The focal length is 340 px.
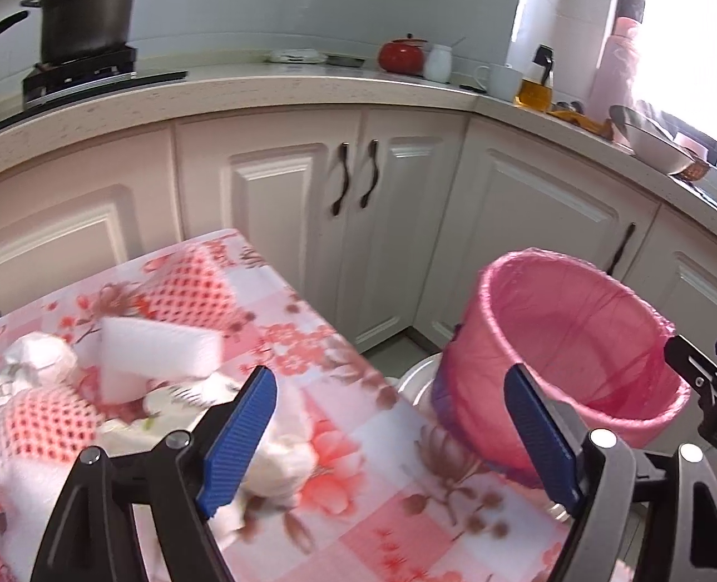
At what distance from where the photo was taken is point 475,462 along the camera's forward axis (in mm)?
225

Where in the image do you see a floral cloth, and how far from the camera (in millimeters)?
[369, 515], 189 millimeters

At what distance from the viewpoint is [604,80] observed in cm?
62.2

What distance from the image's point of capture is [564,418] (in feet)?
0.256

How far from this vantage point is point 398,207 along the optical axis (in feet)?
2.253

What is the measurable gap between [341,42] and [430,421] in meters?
1.125

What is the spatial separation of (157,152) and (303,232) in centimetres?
28.4

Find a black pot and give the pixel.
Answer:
(86, 21)

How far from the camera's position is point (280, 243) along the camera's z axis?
54.3 cm

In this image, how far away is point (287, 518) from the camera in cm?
18.1

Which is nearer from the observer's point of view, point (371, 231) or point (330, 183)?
point (330, 183)

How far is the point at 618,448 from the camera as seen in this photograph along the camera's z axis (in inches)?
2.36

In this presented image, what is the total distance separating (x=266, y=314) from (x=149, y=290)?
11.8cm

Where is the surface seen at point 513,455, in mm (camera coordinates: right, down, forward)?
(121, 134, 233)

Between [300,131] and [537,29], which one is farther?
[537,29]

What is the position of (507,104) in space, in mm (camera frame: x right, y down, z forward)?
(284, -365, 552)

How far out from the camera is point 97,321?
275mm

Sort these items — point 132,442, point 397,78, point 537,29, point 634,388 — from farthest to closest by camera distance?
1. point 537,29
2. point 397,78
3. point 634,388
4. point 132,442

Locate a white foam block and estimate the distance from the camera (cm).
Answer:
[158, 349], 19.4 cm

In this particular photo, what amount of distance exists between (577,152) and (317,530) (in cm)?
67.1
